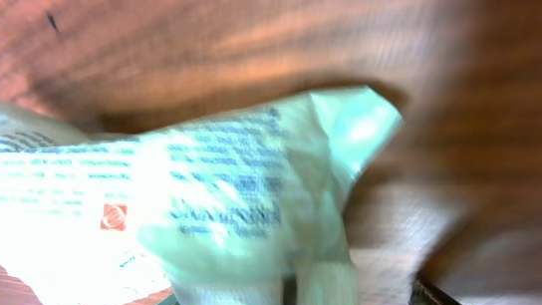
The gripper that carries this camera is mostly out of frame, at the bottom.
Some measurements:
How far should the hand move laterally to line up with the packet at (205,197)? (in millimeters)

left 20

